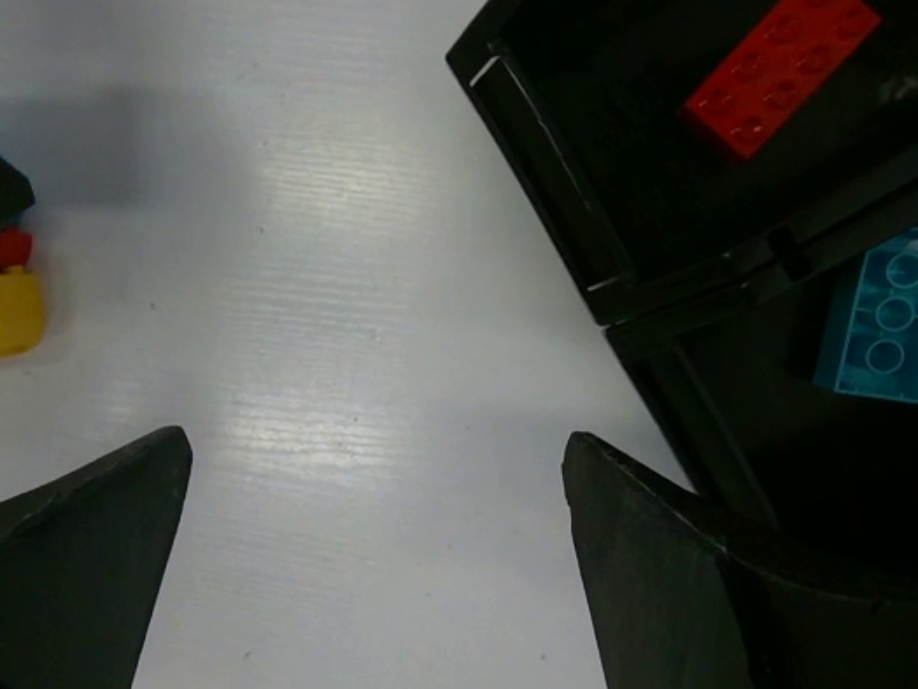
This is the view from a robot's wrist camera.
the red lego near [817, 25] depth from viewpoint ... 10 inches.
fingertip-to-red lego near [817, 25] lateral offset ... 6 inches to the right.
